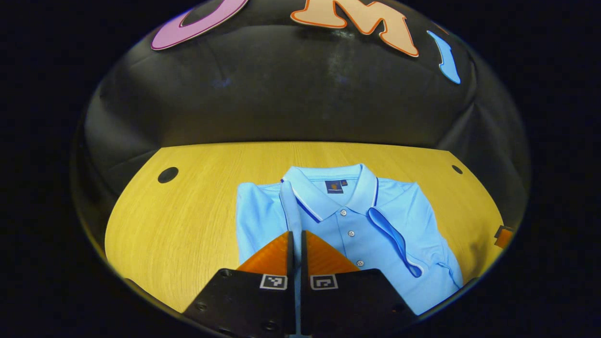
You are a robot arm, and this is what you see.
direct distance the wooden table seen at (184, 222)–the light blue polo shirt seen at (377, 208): 26.0 cm
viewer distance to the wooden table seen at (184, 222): 15.4 cm
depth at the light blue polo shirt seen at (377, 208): 17.7 cm
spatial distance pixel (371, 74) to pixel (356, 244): 34.5 cm
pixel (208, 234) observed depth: 14.8 cm
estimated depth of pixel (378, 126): 33.2 cm
